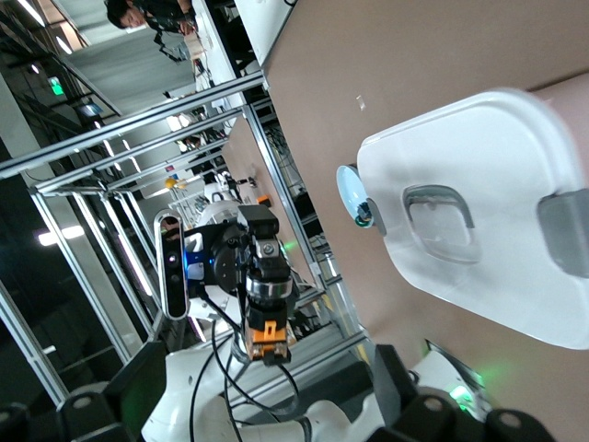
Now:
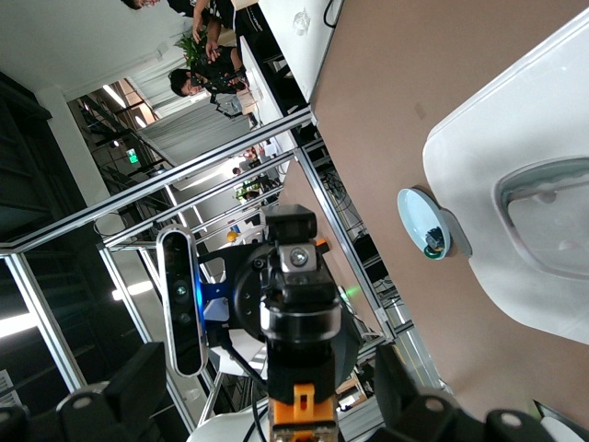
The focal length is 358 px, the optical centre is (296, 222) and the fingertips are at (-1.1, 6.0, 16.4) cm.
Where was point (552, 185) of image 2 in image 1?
[434, 199]
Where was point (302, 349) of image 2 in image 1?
[269, 302]
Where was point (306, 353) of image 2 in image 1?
[272, 304]
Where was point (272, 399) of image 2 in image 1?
[252, 328]
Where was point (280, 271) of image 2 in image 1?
[256, 256]
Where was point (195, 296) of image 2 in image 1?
[183, 263]
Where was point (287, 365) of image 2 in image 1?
[261, 310]
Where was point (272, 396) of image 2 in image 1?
[253, 327]
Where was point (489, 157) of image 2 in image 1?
[400, 171]
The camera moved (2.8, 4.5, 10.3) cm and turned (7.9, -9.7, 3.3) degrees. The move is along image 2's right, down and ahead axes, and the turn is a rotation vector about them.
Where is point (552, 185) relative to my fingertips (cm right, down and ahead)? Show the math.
Match in image 1: (434, 199)
Lens distortion: small
With the camera's turn undone = (434, 199) rotated by (-7.9, 9.7, -3.3) degrees = (509, 238)
Disparity in y = 238 − 185 = 53 px
Pixels from centre = 238 − 222 = 16 px
Depth = (focal length × move down − pixels from centre × move ahead) / disparity = (358 × 4.5 − 16 × 10.3) / 53 = (1611 − 164.8) / 53 = 1446.2 / 53 = 27.3 cm
Right of the camera ≈ 19.8 cm
Down from the camera ≈ -2.8 cm
From the fingertips = (right, down, depth) − fingertips = (19.8, -2.8, 27.3) − (-1.1, 6.0, 16.4) = (20.9, -8.8, 10.9) cm
Between the fingers? no
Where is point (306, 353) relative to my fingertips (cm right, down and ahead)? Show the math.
Match in image 1: (272, 304)
Lens distortion: small
With the camera's turn undone = (272, 304) rotated by (-7.9, 9.7, -3.3) degrees = (340, 358)
Disparity in x = 340 − 306 = 34 px
Pixels from centre = 340 − 296 = 44 px
Depth = (focal length × move right − pixels from centre × move ahead) / disparity = (358 × 2.8 − 44 × 10.3) / 34 = (1002.4 − 453.2) / 34 = 549.2 / 34 = 16.2 cm
Right of the camera = (x − centre x) × depth / focal length = (306 − 296) × 16.2 / 358 = 0.5 cm
Down from the camera = (y − centre y) × depth / focal length = (353 − 222) × 16.2 / 358 = 5.9 cm
From the fingertips = (right, down, depth) − fingertips = (0.5, 5.9, 16.2) − (-1.1, 6.0, 16.4) = (1.6, -0.1, -0.2) cm
Between the fingers? yes
